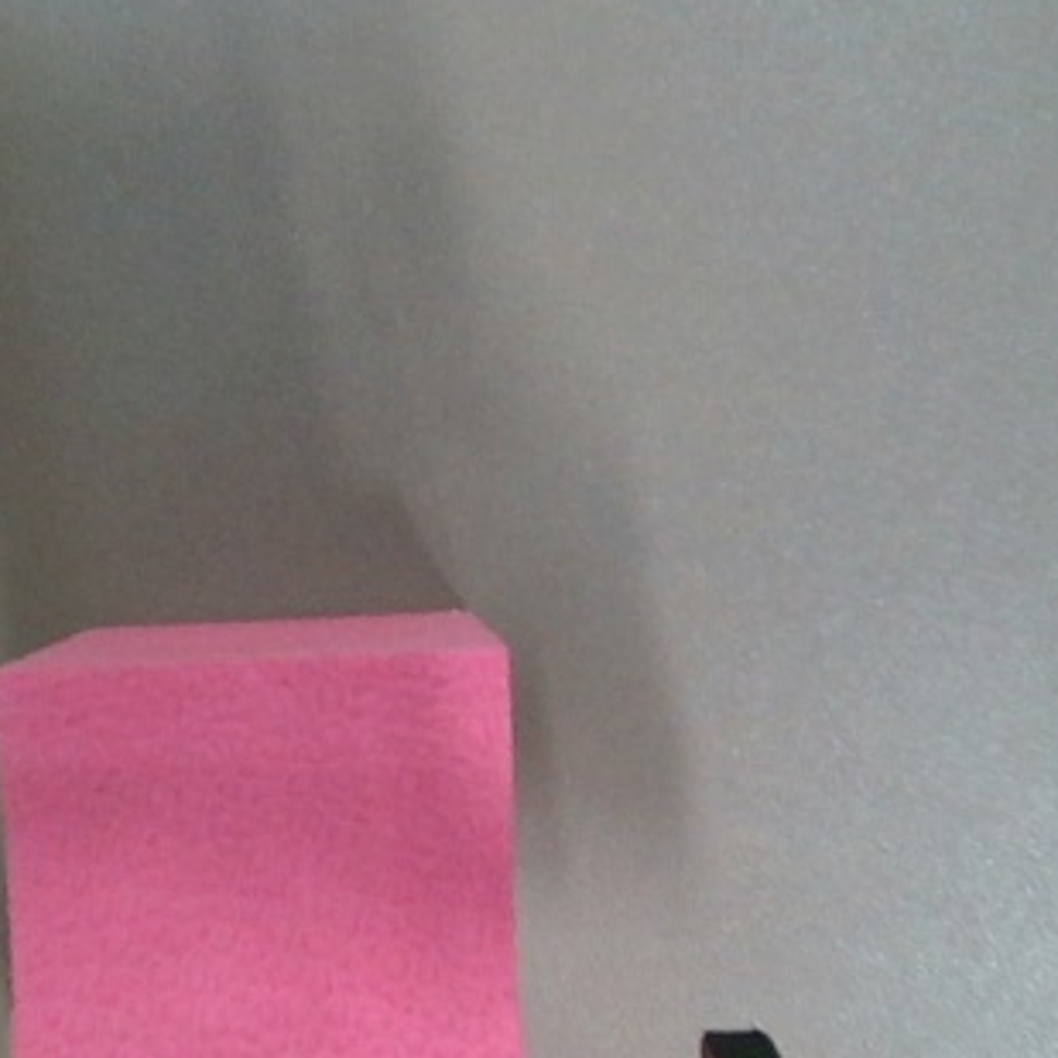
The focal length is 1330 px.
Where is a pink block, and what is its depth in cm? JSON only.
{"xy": [261, 813], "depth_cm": 15.3}
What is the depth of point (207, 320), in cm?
21.4
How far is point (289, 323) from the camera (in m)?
0.212
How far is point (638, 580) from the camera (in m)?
0.206
